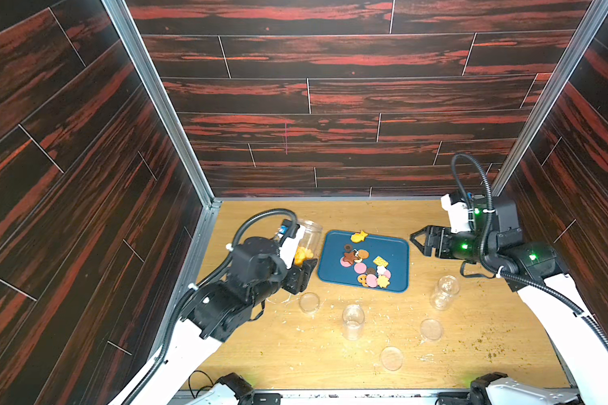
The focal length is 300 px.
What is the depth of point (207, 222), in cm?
118.5
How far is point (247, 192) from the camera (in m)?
1.240
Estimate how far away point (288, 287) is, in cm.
60.7
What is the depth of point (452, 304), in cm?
93.3
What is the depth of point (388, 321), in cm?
89.8
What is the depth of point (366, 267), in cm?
100.9
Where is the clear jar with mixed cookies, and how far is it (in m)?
(353, 320), 0.905 m
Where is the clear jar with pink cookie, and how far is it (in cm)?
(448, 284), 86.0 cm
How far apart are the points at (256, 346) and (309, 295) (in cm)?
21.3
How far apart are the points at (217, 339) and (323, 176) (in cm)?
81.2
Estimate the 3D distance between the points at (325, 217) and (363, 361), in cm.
54.7
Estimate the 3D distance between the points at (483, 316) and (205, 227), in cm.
104.8
